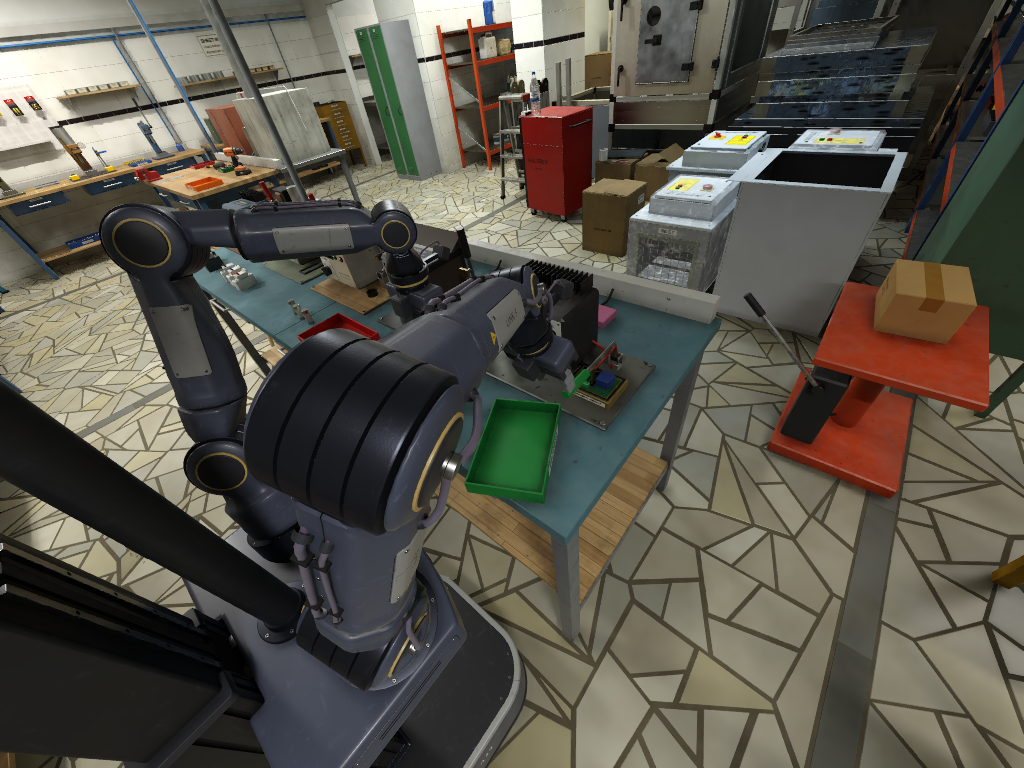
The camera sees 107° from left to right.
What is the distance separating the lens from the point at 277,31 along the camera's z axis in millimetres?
5867

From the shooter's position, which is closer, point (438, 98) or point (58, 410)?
point (58, 410)

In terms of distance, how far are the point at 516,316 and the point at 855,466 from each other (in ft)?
6.162

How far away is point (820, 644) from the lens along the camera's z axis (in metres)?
1.211

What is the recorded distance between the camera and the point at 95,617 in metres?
0.384

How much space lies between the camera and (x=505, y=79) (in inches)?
244.76

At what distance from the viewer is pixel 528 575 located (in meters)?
1.472

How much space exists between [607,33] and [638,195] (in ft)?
17.606

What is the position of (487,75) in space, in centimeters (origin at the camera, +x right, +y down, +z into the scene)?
(-38.1, -479.7, 593.5)

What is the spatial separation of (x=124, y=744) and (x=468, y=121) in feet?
23.491

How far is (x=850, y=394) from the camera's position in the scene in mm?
1624

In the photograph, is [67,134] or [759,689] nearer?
[759,689]

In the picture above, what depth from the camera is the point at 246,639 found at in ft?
1.934

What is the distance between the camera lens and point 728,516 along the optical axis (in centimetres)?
154.4

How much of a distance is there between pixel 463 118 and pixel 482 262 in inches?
223.08

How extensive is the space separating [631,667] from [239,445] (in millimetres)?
1310

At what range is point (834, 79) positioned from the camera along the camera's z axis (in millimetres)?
2781

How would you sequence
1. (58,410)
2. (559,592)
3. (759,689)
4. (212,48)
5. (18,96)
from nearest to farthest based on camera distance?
(559,592) < (759,689) < (58,410) < (18,96) < (212,48)

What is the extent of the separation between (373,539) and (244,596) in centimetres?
44.3

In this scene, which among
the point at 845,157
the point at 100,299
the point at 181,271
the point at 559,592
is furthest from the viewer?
the point at 100,299

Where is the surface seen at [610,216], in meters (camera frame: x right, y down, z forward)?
(0.803, -1.366, 3.113)

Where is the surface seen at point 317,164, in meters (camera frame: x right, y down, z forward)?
(-1.932, -2.180, 3.792)

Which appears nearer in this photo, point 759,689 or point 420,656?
point 420,656
